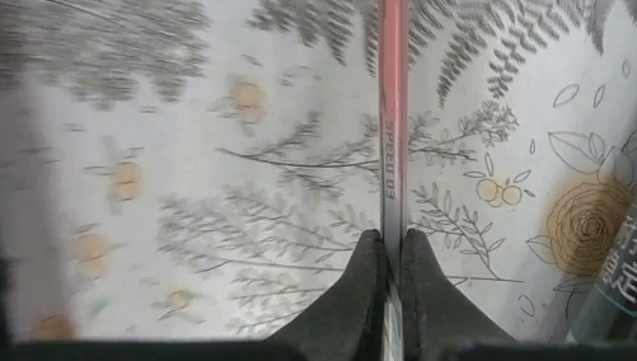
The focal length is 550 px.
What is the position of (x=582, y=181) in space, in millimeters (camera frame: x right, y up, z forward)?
(110, 0, 215)

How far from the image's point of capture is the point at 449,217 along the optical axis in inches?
8.89

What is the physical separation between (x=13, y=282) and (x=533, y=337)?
0.23 meters

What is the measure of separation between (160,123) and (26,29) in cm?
6.4

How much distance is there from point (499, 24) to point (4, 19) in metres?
0.20

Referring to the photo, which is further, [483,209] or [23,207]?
[23,207]

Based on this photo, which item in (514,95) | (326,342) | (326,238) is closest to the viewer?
(326,342)

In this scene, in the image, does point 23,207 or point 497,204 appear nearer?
point 497,204

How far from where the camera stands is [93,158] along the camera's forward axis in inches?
9.53

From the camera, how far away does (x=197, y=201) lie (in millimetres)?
239

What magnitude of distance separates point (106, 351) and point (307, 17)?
0.20m

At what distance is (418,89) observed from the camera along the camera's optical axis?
0.22m

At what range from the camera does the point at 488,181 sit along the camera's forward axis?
0.22 metres

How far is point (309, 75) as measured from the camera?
22.4 cm

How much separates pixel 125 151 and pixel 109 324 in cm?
7.7

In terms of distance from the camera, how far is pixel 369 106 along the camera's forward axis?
222 mm

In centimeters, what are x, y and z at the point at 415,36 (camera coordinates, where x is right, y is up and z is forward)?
(3.9, 5.7, 21.5)

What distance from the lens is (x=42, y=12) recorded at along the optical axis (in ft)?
0.77

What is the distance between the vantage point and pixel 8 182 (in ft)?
0.82

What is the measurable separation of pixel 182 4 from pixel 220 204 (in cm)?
8.1

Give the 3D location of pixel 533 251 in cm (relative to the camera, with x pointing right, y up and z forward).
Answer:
(9.1, -3.0, 22.3)

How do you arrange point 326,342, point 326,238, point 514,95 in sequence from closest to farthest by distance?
1. point 326,342
2. point 514,95
3. point 326,238

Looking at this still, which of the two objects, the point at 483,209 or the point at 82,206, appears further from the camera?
the point at 82,206
